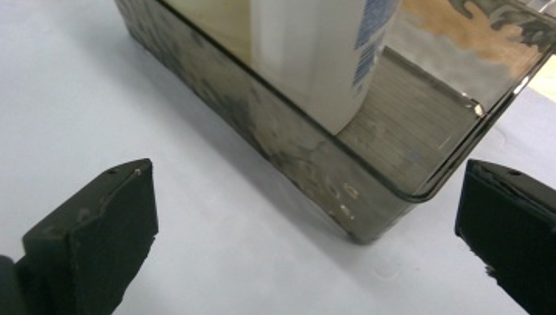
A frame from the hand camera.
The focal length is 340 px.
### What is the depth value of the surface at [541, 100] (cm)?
It's roughly 26 cm from the lens.

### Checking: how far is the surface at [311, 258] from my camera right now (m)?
It's 0.20 m away.

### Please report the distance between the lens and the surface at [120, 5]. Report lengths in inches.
I'd say 10 in.

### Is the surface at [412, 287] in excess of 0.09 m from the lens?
yep

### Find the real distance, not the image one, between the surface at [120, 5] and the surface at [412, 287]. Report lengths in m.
The distance is about 0.28 m.

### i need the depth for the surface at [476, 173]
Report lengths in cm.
It's 9 cm away.

